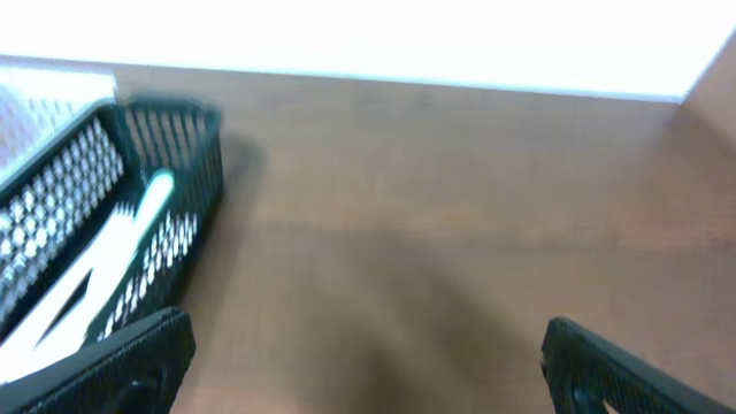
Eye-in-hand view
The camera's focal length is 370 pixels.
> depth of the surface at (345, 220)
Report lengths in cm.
38.2 cm
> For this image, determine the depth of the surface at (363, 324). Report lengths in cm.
30.2 cm
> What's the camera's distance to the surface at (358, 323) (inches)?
11.9 in
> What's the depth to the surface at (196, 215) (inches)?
13.2 in
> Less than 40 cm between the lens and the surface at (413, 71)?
nope
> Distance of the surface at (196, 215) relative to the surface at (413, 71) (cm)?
43.7 cm
